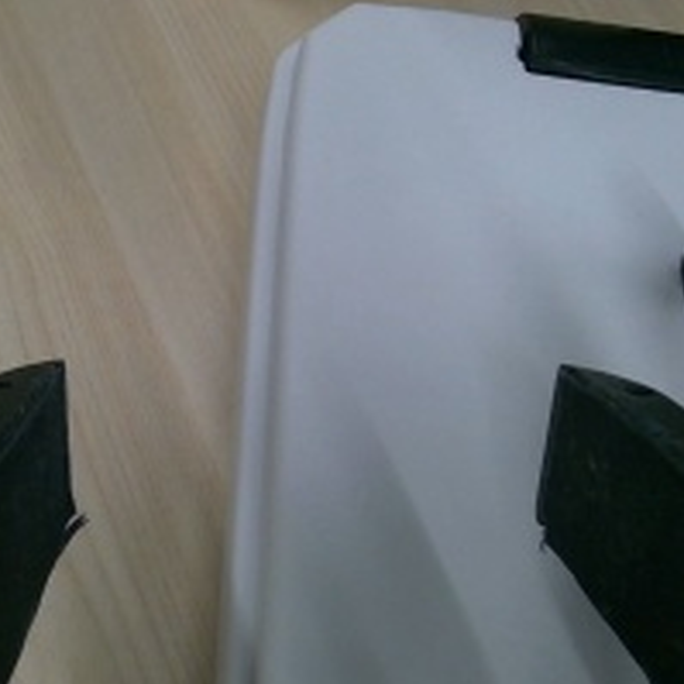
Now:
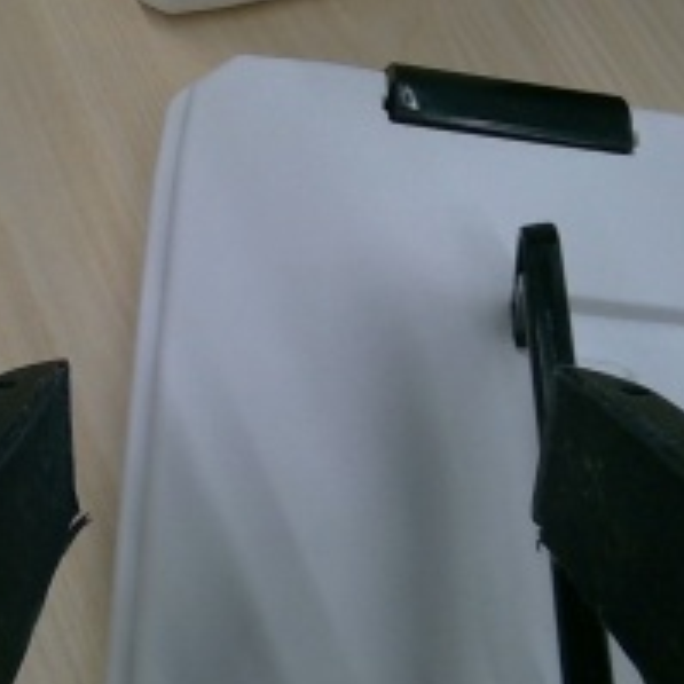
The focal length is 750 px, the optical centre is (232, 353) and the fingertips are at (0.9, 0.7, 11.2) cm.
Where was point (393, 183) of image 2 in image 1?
[535, 138]
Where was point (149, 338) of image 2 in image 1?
[264, 309]
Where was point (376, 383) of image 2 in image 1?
[530, 356]
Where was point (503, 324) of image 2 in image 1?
[674, 292]
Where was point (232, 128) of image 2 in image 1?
[351, 78]
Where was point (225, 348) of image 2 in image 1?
[353, 316]
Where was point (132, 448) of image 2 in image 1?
[247, 433]
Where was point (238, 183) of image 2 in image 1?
[361, 136]
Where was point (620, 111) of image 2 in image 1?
out of view
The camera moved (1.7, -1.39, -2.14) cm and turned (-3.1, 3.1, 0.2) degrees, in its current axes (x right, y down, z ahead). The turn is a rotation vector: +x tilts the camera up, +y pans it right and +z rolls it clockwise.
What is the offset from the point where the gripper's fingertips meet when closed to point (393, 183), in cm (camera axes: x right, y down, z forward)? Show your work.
Same point in image 1: (535, 138)
Lens distortion: small
Corrected for the turn = (535, 138) rotated by (3.1, -3.1, -0.2) degrees = (493, 97)
Shift in x = 493 - 393 = 100 px
Pixels from centre = 493 - 232 = 261 px
Depth = (focal length × move right - pixels from centre × move ahead) / shift = (750 × 1.7 - 261 × (-2.14)) / 100 = (1275 - (-558.54)) / 100 = 1833.54 / 100 = 18.3 cm
Right of the camera = (x - centre x) × depth / focal length = (393 - 232) × 18.3 / 750 = 3.9 cm
Down from the camera = (y - centre y) × depth / focal length = (183 - 353) × 18.3 / 750 = -4.1 cm
Offset = (right, down, depth) - fingertips = (3.9, -4.1, 18.3) - (0.9, 0.7, 11.2) = (3.0, -4.8, 7.1) cm
Between the fingers? no
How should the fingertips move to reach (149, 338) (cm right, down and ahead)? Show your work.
Same point in image 1: (264, 309)
Lens distortion: small
Corrected for the turn = (264, 309) rotated by (3.1, -3.1, -0.2) degrees = (223, 268)
Shift in x = 223 - 149 = 74 px
Pixels from centre = 223 - 232 = -9 px
Depth = (focal length × move right - pixels from centre × move ahead) / shift = (750 × 1.7 - (-9) × (-2.14)) / 74 = (1275 - 19.26) / 74 = 1255.74 / 74 = 17.0 cm
Right of the camera = (x - centre x) × depth / focal length = (149 - 232) × 17.0 / 750 = -1.9 cm
Down from the camera = (y - centre y) × depth / focal length = (338 - 353) × 17.0 / 750 = -0.3 cm
Offset = (right, down, depth) - fingertips = (-1.9, -0.3, 17.0) - (0.9, 0.7, 11.2) = (-2.8, -1.0, 5.8) cm
Between the fingers? no
